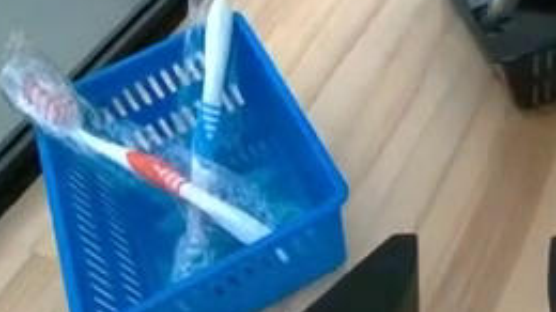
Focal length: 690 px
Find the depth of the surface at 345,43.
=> 421 mm
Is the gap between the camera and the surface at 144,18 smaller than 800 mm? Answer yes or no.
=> yes
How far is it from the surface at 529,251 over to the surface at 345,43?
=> 184 mm
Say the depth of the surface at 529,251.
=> 290 mm
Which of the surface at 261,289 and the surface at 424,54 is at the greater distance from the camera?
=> the surface at 424,54
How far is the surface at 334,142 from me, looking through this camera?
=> 373 mm
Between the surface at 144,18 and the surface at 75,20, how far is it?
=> 1942 mm
